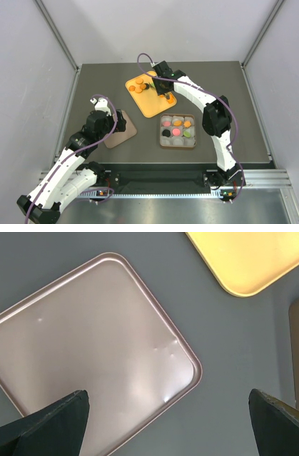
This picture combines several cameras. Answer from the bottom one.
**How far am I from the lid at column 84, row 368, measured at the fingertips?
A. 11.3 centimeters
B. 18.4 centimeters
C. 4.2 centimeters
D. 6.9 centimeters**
B.

